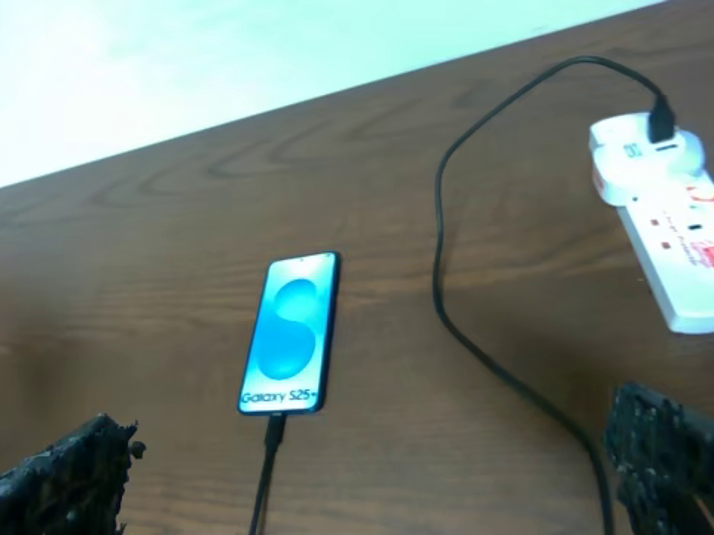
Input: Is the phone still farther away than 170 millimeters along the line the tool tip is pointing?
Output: Yes
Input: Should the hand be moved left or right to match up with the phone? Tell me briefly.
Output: My answer: left.
